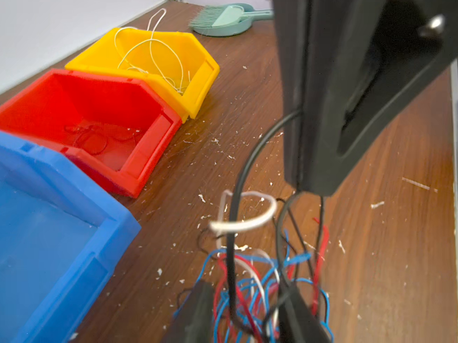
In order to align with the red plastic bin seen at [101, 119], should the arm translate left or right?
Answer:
Left.
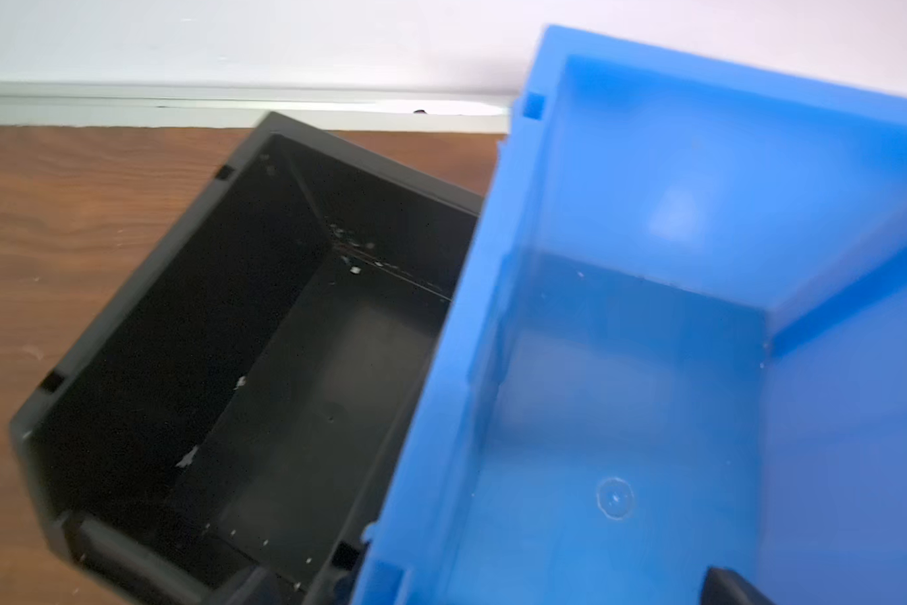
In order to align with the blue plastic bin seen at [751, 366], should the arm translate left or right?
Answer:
Right.
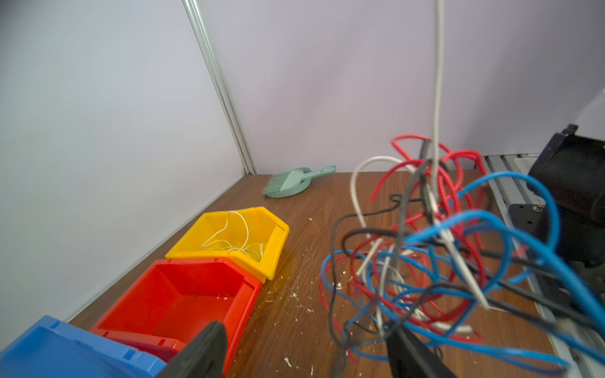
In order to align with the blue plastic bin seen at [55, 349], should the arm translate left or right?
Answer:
Left.
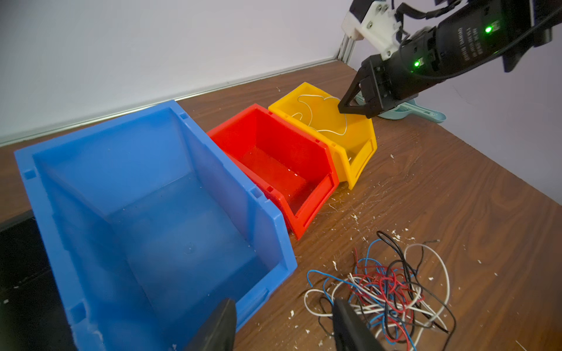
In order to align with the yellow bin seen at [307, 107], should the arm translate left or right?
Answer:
Right.
